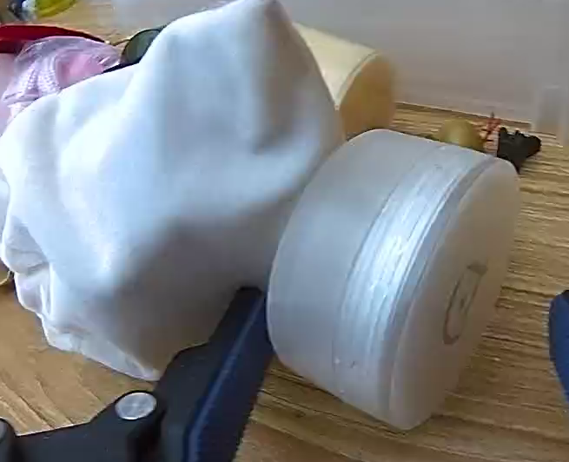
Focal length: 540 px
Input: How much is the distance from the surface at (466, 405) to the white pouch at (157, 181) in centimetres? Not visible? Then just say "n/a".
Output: 9.3
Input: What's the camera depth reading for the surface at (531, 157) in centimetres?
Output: 18.6
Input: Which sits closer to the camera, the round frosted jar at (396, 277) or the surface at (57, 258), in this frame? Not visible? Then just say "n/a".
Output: round frosted jar at (396, 277)
